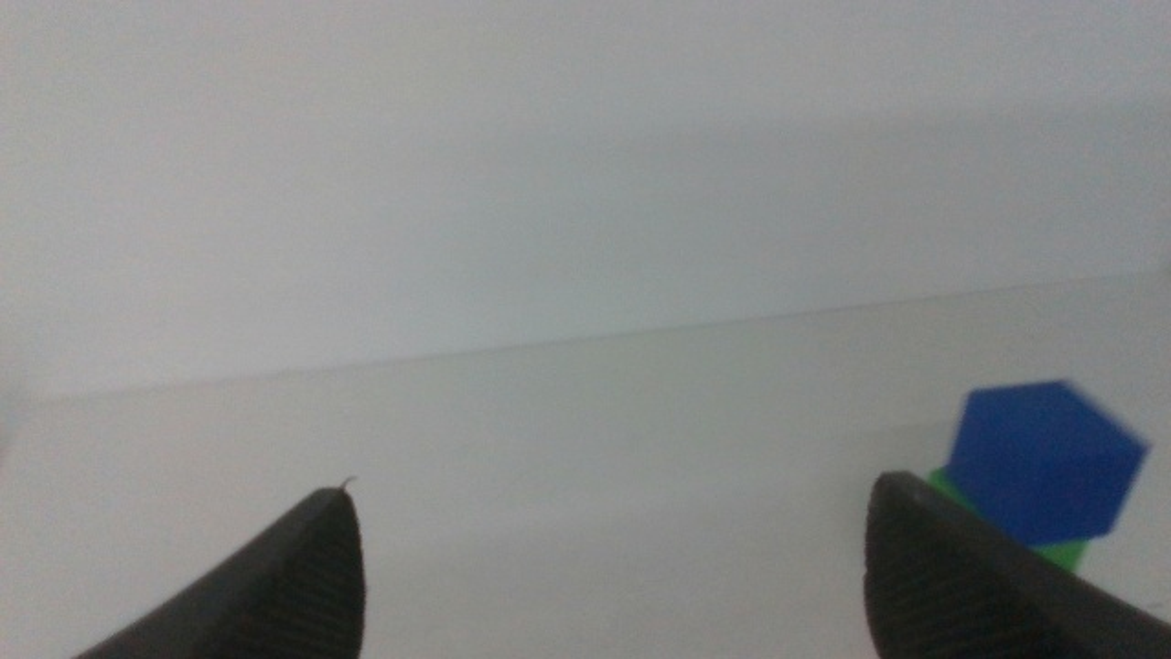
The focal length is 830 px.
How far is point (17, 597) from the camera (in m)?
0.44
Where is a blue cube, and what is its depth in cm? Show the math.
Position in the image: (1047, 458)
Edges: (966, 405), (1117, 515)
Span in the image = √((1117 − 966)² + (515 − 405)²) = 187 px
Actual span ≈ 7.8 cm
Depth = focal length × actual span / span in the image = 830 × 7.8 / 187 = 34.6 cm
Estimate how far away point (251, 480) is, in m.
0.53
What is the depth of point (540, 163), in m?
0.61
